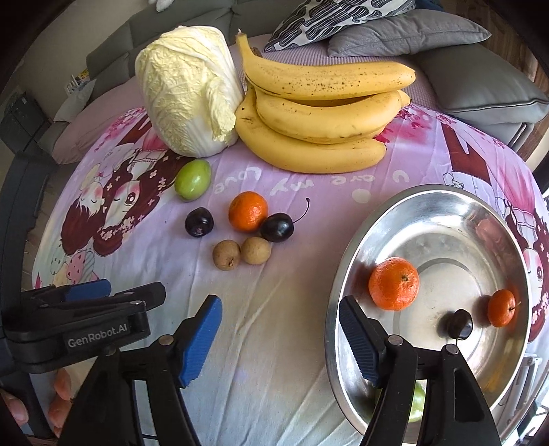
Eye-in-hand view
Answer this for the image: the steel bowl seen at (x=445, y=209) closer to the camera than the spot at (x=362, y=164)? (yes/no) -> yes
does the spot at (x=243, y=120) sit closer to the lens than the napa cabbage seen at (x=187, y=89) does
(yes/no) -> no
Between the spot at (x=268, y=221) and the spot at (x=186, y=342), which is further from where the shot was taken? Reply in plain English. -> Farther: the spot at (x=268, y=221)
